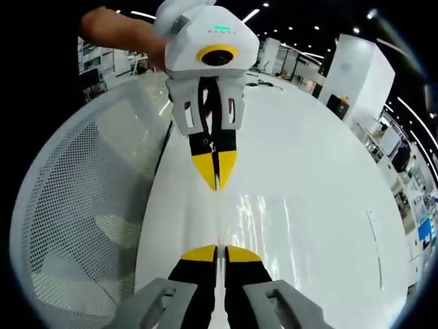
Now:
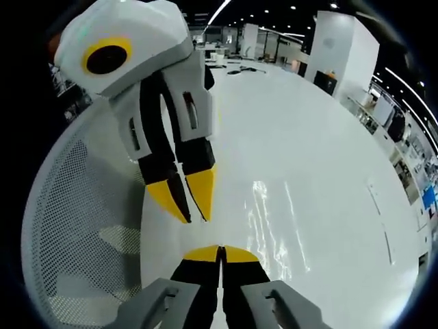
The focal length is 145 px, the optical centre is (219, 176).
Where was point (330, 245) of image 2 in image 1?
[320, 266]
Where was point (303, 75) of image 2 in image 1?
[317, 97]
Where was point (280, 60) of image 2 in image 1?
[296, 79]
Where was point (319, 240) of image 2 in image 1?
[310, 260]
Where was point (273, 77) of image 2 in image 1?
[288, 94]
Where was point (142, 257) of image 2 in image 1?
[137, 252]
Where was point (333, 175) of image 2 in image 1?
[332, 199]
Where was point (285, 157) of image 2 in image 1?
[288, 177]
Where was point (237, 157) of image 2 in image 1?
[244, 170]
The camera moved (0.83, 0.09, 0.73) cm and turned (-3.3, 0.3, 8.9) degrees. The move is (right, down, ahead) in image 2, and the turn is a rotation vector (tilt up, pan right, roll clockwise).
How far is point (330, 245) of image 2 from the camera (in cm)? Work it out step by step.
In image 1: (320, 266)
Lens distortion: too large to triangulate
Estimated depth ≈ 18.2 cm
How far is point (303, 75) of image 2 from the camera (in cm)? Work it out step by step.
In image 1: (317, 97)
Lens distortion: too large to triangulate
Estimated depth ≈ 208.1 cm
